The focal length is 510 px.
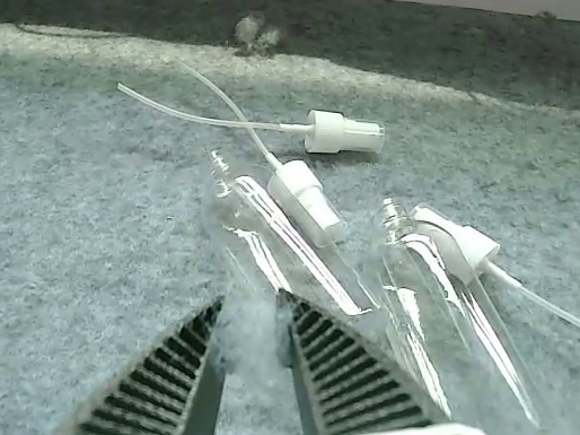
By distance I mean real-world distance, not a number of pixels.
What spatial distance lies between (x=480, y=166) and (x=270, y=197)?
0.13 meters

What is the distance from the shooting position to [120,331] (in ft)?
0.67

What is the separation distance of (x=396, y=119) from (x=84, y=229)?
0.19 metres

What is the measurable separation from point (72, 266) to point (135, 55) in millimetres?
168

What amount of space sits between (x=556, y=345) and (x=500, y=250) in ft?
0.17

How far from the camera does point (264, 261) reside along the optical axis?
0.770ft

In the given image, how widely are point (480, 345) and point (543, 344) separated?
2.9cm

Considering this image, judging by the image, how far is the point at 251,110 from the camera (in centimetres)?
30.8

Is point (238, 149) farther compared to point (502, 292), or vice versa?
point (238, 149)

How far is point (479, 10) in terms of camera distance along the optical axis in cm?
42.2

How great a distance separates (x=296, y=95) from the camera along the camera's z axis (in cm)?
32.3

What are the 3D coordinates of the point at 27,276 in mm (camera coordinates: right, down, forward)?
(-113, 25, 215)

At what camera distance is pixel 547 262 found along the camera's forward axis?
25.5cm

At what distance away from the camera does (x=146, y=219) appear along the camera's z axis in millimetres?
243

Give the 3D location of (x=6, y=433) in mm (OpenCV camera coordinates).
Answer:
(-99, 76, 173)

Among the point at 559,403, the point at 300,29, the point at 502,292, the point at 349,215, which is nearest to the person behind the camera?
the point at 559,403

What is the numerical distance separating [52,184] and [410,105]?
0.710 ft

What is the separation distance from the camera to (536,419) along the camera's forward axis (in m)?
0.20

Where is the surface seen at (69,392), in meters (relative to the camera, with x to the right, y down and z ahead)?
(-0.082, 0.065, 0.185)

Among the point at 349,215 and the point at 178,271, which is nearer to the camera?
the point at 178,271

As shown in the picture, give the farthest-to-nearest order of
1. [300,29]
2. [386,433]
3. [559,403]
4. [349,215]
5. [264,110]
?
[300,29] → [264,110] → [349,215] → [559,403] → [386,433]

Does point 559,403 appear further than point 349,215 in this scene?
No

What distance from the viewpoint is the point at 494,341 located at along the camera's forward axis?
22.2 centimetres
